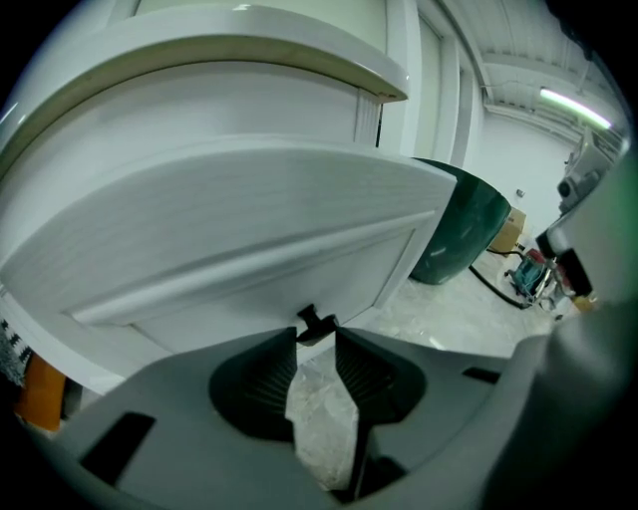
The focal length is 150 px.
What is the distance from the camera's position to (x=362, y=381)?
6.6cm

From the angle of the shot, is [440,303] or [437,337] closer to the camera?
[437,337]

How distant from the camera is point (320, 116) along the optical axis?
5.45 inches

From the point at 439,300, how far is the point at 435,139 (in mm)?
1671

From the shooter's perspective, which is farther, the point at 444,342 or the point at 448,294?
the point at 448,294

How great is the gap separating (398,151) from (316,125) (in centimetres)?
105.7

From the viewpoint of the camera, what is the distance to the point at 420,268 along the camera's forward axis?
79.6 cm

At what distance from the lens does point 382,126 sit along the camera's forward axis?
2.740 ft

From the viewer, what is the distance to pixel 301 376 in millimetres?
448

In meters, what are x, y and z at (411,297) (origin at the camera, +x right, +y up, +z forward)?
(0.526, -0.232, 0.747)

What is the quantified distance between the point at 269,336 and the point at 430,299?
0.969 meters

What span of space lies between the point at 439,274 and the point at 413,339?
44.4 centimetres

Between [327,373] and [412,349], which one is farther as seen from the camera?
[327,373]

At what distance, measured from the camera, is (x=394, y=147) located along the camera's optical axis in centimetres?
84.8

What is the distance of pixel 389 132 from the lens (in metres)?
0.824

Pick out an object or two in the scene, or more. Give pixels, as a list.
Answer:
- dark green bin (469, 224)

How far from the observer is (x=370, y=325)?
2.032ft

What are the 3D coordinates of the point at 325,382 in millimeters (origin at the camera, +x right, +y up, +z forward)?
(30, -442, 431)
